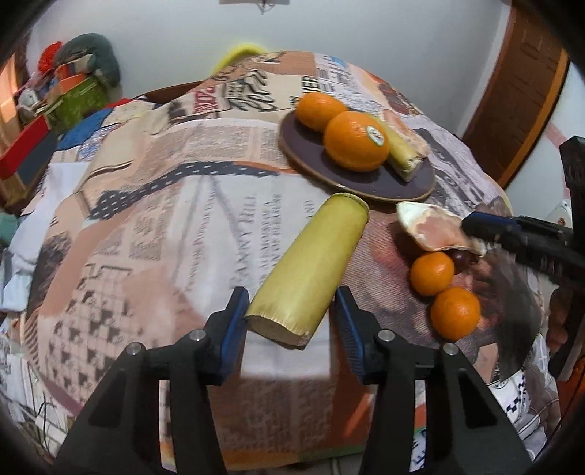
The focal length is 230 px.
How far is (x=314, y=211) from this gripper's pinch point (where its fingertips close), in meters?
0.073

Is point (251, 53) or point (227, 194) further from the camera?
point (251, 53)

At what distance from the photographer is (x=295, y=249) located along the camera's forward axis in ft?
0.411

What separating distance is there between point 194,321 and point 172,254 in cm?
4.9

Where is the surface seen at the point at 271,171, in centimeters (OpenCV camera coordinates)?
(-2.0, -5.8, 19.7)

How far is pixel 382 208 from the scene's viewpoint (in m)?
0.193

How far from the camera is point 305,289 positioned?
0.351 ft

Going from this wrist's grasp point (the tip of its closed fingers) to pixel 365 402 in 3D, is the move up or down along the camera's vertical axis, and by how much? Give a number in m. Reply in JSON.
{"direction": "down", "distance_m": 0.058}

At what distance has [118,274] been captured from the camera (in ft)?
0.396

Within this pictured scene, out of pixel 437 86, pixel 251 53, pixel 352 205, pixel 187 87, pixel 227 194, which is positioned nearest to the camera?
pixel 352 205

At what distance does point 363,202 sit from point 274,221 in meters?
0.066

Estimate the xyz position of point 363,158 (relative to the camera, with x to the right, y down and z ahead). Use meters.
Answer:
(0.064, -0.071, 0.191)

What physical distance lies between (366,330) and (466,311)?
8.3 centimetres

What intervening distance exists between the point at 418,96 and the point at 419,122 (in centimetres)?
162.1

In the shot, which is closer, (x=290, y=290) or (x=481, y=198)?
(x=290, y=290)

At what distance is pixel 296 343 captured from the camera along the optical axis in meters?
0.103

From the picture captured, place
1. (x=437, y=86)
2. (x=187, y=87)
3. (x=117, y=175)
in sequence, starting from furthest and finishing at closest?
1. (x=437, y=86)
2. (x=187, y=87)
3. (x=117, y=175)

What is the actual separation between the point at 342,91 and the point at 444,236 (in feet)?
1.550

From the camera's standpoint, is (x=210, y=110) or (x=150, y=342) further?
(x=210, y=110)

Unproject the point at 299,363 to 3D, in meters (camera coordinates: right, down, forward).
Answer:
(0.004, 0.068, 0.107)

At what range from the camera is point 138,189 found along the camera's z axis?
18.2cm

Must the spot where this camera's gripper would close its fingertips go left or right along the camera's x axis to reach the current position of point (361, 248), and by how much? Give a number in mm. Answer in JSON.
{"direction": "right", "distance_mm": 50}

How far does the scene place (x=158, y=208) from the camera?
15.0 cm

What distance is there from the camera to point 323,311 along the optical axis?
0.109 m

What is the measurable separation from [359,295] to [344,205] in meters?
0.060

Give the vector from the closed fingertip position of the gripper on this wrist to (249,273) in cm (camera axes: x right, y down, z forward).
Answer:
(-2.7, -1.1, 0.5)

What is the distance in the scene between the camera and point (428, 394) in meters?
0.056
